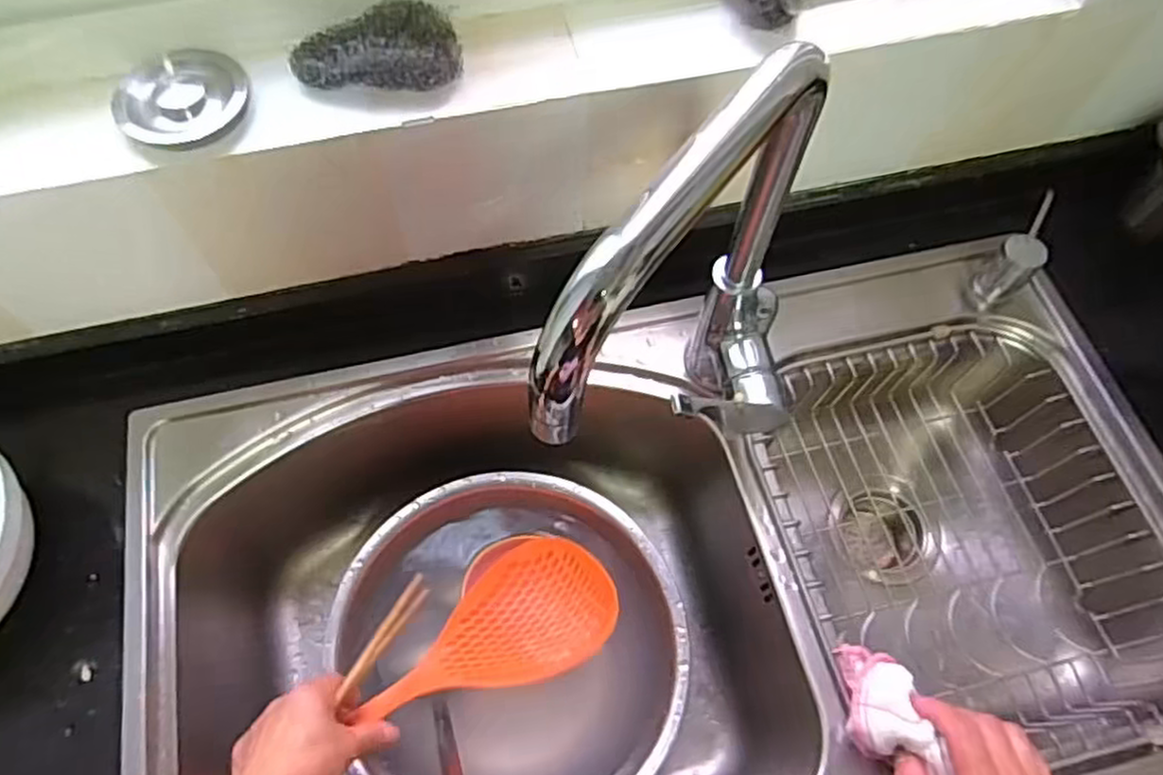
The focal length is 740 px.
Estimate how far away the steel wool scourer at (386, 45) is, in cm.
50.3
